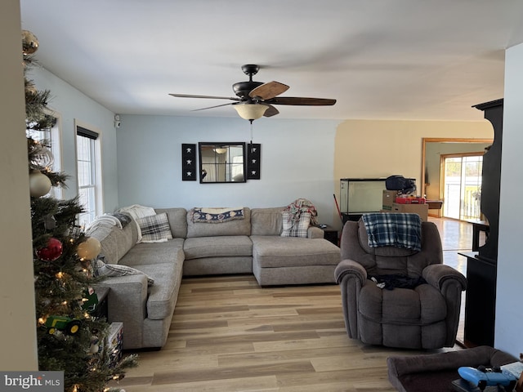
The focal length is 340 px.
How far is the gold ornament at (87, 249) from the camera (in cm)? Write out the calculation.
Opposite edges: (76, 248), (101, 248)
Real span ≈ 9.6 cm
Span in pixels = 101 − 76 = 25 px
Distance from the camera = focal length × real span ÷ span in pixels = 340 × 9.6 ÷ 25 = 130.6 cm
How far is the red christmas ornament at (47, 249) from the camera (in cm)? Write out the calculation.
Opposite edges: (60, 240), (41, 260)
Real span ≈ 9.4 cm
Span in pixels = √((60 − 41)² + (260 − 240)²) = 28 px
Distance from the camera = focal length × real span ÷ span in pixels = 340 × 9.4 ÷ 28 = 114.1 cm
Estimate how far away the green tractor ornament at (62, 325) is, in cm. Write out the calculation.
Opposite edges: (44, 324), (80, 326)
Real span ≈ 14.1 cm
Span in pixels = √((80 − 44)² + (326 − 324)²) = 36 px
Distance from the camera = focal length × real span ÷ span in pixels = 340 × 14.1 ÷ 36 = 133.2 cm
